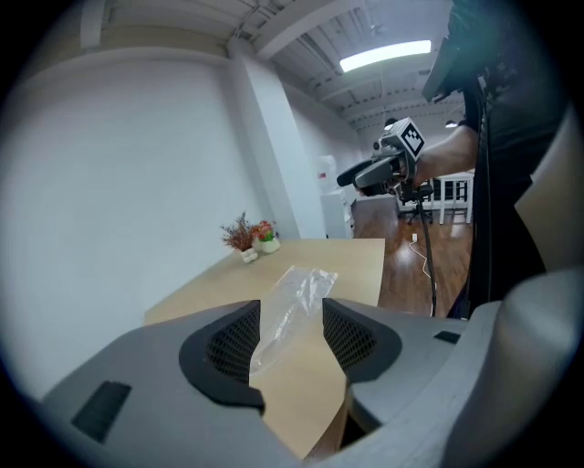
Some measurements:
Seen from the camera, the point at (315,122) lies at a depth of 241 cm.
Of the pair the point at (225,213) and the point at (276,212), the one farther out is the point at (276,212).
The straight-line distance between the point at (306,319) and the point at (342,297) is 13 cm.
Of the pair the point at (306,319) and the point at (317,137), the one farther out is the point at (317,137).
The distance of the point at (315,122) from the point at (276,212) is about 237 cm.
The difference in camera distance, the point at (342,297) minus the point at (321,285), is -8 cm.
